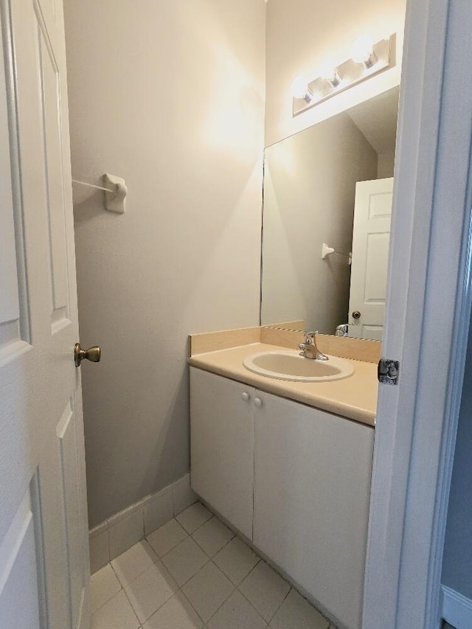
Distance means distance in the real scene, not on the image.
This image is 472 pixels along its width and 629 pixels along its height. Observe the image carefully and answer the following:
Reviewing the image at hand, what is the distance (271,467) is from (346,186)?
129 centimetres

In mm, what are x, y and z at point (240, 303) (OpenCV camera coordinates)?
(23, -63, 1514)

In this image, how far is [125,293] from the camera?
106cm

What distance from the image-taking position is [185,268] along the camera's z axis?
1242mm

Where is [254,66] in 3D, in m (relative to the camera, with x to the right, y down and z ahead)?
(0.10, -1.33, 1.43)

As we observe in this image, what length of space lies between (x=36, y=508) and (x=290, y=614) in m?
1.01

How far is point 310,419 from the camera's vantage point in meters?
0.83

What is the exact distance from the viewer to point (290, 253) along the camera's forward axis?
5.11 ft

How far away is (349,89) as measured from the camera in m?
1.19

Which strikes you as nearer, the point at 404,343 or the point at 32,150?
the point at 32,150

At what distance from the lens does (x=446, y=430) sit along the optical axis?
0.55 metres

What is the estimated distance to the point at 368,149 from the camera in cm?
121

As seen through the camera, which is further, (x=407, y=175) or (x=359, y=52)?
(x=359, y=52)

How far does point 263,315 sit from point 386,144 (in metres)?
1.01

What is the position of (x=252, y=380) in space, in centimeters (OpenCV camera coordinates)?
(6, 25, 99)

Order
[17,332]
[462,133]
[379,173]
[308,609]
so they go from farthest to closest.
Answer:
[379,173]
[308,609]
[462,133]
[17,332]

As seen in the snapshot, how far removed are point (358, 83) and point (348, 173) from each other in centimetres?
35

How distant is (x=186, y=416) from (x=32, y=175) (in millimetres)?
1148

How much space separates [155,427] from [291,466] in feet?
2.06

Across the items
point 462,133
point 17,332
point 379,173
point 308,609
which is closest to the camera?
point 17,332

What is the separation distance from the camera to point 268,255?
1.60m

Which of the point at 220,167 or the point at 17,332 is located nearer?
the point at 17,332

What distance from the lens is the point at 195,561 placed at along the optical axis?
3.58ft
